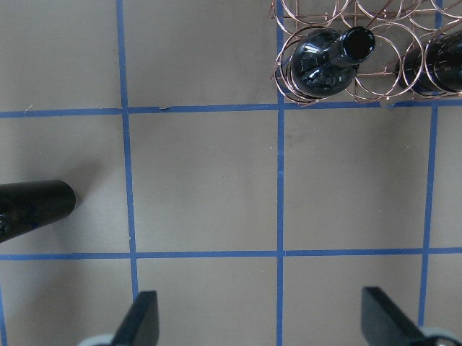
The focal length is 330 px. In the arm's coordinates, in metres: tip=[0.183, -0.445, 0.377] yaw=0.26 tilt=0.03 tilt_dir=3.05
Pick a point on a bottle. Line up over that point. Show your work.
Bottle: at (326, 58)
Where the gripper would land: (248, 189)
Offset right in the image ≈ 0.074 m
Offset up in the image ≈ 0.153 m
Image right, in the arm's axes = (cos(yaw), sin(yaw)) = (cos(0.26), sin(0.26)) = (0.966, 0.257)
Image up, in the arm's axes = (-sin(yaw), cos(yaw)) = (-0.257, 0.966)
Move = offset right × image right + offset up × image up = 0.074 × (0.966, 0.257) + 0.153 × (-0.257, 0.966) = (0.032, 0.167) m
Goal = tip + move = (0.183, -0.445) + (0.032, 0.167) = (0.215, -0.278) m
Length of the move = √(0.032² + 0.167²) = 0.170 m
Lined up before the move (within 0.02 m)? 0.170 ≥ 0.02, so no
